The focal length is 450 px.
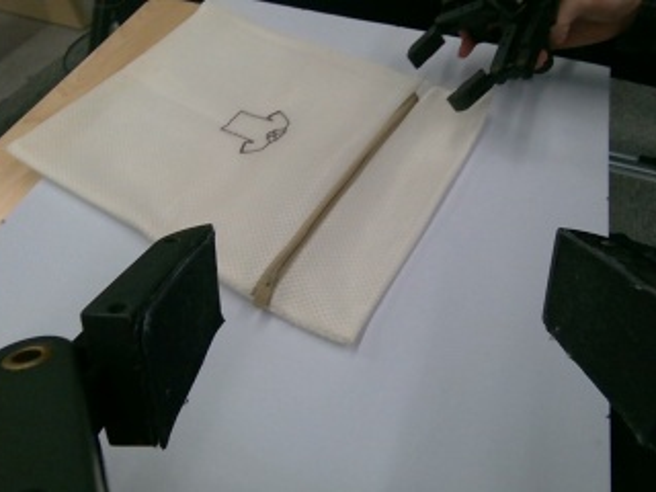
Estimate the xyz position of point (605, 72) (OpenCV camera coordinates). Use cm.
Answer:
(30.8, -19.2, 48.2)

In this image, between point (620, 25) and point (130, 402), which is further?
point (620, 25)

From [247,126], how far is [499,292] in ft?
0.92

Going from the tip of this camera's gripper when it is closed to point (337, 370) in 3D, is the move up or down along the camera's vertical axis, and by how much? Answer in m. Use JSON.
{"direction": "down", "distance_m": 0.085}

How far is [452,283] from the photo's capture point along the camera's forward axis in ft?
1.14

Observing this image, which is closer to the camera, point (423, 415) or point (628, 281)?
point (628, 281)

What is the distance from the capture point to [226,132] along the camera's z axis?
438 millimetres

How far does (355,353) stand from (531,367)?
126 mm

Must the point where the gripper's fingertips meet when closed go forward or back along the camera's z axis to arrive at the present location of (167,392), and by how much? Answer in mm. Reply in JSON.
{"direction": "back", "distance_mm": 36}

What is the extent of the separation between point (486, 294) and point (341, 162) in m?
0.17

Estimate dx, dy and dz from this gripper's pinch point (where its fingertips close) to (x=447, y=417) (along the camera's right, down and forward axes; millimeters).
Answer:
(68, 113, 185)

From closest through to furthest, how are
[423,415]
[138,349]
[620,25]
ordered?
[138,349]
[423,415]
[620,25]

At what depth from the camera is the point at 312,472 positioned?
0.28m

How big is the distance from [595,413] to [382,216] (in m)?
0.21

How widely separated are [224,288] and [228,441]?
112 mm

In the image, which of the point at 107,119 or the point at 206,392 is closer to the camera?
the point at 206,392

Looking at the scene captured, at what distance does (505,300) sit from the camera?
34.1cm

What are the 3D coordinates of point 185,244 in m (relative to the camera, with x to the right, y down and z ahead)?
(-0.028, 0.000, 0.089)

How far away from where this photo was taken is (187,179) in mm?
405

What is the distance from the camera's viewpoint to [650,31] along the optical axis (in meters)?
0.41

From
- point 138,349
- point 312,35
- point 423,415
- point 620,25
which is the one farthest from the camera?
point 312,35

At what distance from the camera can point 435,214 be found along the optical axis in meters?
0.38

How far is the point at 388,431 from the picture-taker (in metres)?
0.29

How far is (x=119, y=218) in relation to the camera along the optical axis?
0.38m

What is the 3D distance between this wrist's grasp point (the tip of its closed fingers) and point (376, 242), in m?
0.25

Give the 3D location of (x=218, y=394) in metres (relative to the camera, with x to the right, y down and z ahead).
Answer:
(-0.075, 0.102, 0.305)

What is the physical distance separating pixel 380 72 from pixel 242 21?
188 mm
